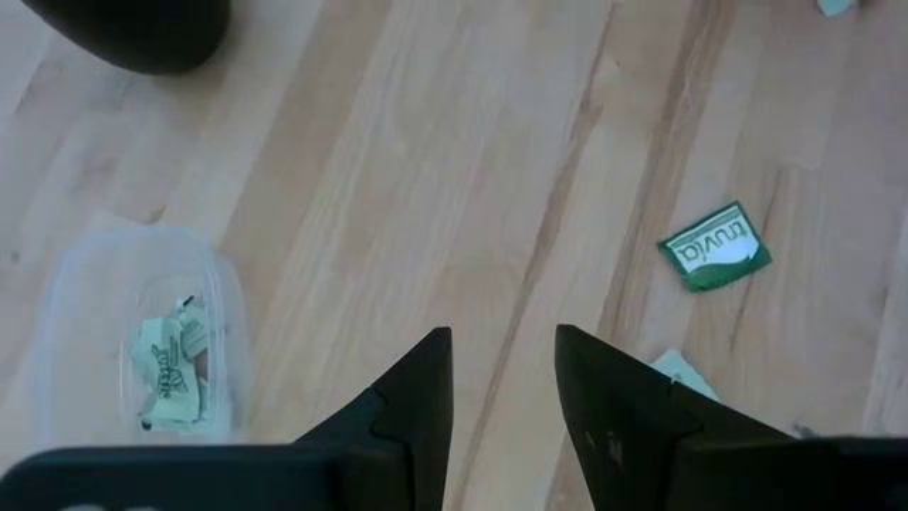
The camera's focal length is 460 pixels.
Edge to edge, the dark green packet spans 50 mm.
